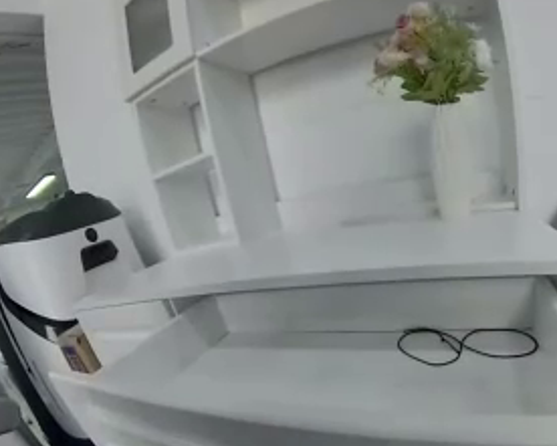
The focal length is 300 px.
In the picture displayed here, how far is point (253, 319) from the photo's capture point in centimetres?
54.3

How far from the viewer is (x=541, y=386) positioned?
19.9 centimetres

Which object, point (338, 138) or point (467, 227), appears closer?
point (467, 227)

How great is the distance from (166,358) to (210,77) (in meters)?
0.727

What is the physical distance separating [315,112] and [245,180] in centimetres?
29.3

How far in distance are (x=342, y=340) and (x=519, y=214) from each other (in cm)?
40.5

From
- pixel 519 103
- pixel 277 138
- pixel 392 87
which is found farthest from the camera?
pixel 277 138

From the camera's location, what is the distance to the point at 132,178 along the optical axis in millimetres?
1438

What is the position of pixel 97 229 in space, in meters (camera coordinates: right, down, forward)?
(-0.684, -0.010, 1.181)

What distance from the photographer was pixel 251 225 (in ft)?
3.025

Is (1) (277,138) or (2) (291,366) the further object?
(1) (277,138)

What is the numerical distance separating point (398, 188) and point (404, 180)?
0.029 metres

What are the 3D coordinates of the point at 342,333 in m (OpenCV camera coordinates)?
(0.094, 0.168, 0.444)

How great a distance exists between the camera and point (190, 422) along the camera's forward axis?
0.193m

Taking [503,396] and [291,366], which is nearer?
[503,396]

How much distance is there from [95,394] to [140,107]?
0.914 meters

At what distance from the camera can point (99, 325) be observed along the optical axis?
673 millimetres

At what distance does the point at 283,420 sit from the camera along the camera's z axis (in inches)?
5.81

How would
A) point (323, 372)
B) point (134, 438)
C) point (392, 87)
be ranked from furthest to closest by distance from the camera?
point (392, 87) > point (323, 372) > point (134, 438)

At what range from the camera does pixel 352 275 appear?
332 mm

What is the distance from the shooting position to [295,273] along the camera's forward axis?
37.4cm

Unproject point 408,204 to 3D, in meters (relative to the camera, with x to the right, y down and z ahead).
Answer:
(0.361, -0.066, 0.839)

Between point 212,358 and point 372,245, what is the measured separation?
0.321 metres
